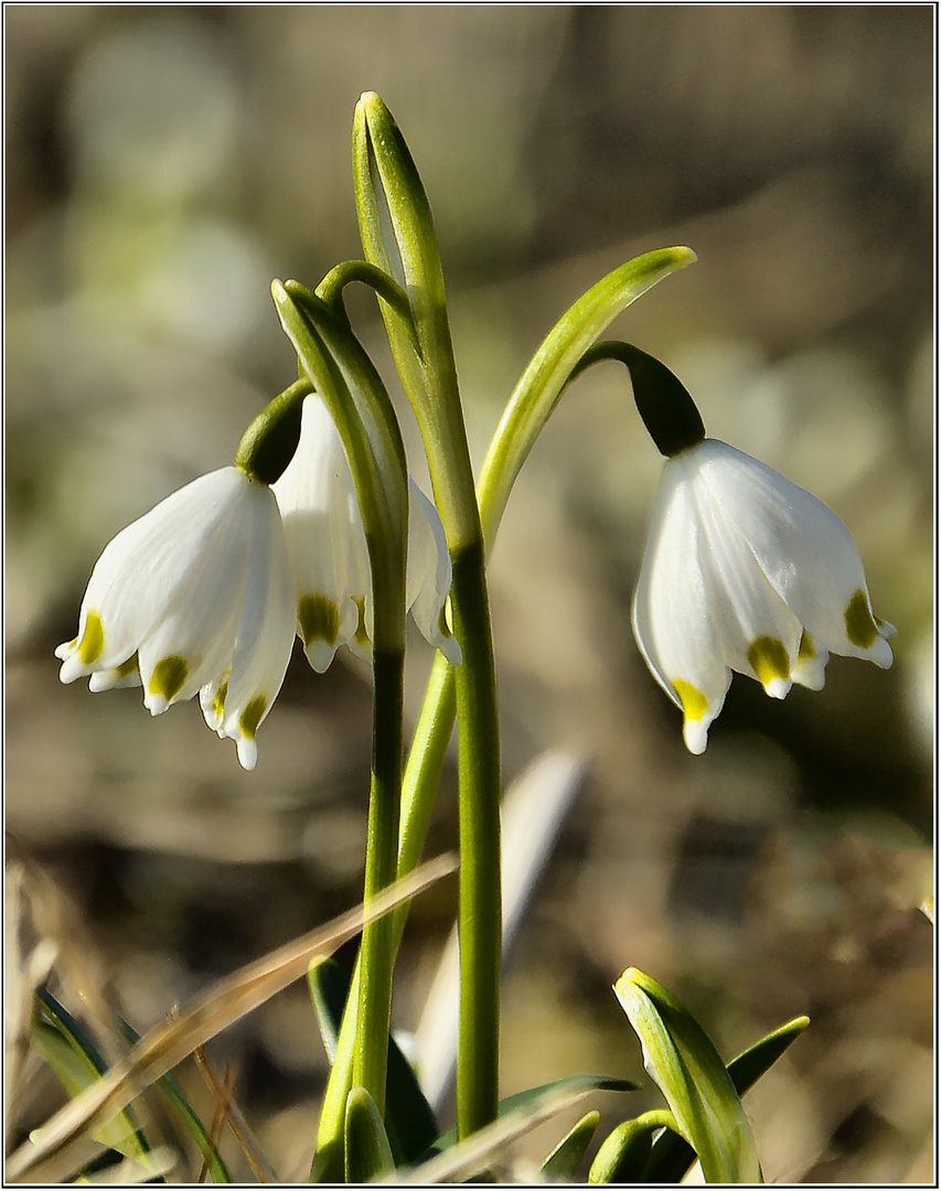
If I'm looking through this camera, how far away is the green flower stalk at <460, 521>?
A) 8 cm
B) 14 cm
B)
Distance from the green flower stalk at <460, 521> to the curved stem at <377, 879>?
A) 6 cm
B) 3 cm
B)
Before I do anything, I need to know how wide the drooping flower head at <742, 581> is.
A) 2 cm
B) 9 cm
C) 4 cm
A)
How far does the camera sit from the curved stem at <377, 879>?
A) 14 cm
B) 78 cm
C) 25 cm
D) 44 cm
A)
